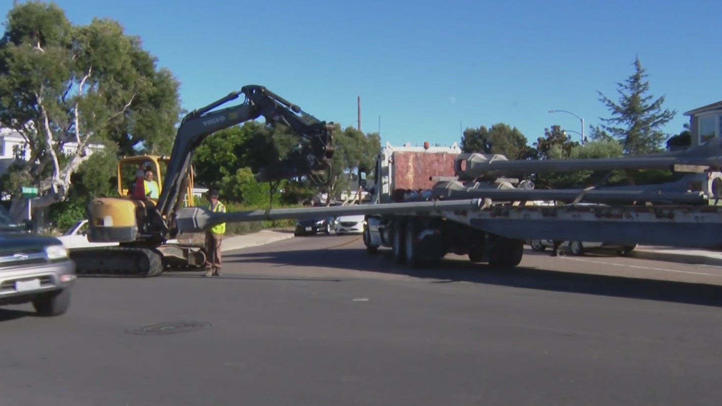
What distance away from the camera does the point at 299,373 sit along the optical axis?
7949 mm

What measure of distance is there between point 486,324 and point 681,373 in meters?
3.18

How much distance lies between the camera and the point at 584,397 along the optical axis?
22.4 feet

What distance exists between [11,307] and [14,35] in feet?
89.0

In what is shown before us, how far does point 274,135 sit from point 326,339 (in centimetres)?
5443

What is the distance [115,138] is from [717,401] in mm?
37988

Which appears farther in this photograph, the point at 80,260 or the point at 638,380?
the point at 80,260

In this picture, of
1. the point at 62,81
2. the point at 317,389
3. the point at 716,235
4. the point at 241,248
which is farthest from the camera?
the point at 62,81

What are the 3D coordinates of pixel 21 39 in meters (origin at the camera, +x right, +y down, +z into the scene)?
(-14.86, -7.15, 36.45)

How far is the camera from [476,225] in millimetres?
16729

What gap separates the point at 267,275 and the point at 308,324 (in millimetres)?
7020

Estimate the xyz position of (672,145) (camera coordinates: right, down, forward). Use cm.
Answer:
(1716, -318, 4443)

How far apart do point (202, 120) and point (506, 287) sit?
7.85 meters

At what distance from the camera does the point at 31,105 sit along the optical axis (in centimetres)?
3625

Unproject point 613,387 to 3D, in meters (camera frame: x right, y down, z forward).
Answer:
(2.23, 1.64, 7.12)

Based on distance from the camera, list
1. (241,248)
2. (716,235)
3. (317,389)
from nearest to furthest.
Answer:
(317,389)
(716,235)
(241,248)

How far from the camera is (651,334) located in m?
9.57

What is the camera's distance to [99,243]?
19260mm

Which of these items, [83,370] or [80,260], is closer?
[83,370]

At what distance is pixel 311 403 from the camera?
22.6ft

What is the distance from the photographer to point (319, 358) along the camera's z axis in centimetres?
863

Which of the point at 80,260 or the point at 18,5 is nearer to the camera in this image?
the point at 80,260

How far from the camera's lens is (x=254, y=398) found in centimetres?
708
